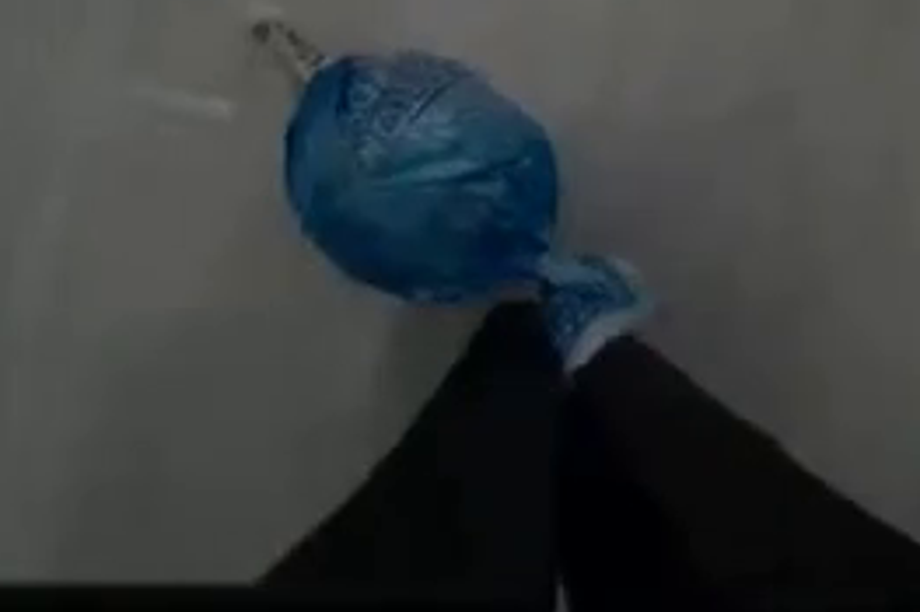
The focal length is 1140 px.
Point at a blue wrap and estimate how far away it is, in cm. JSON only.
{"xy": [418, 155], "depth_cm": 10.2}
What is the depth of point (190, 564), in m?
0.117
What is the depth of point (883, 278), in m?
0.113
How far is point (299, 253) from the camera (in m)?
0.119
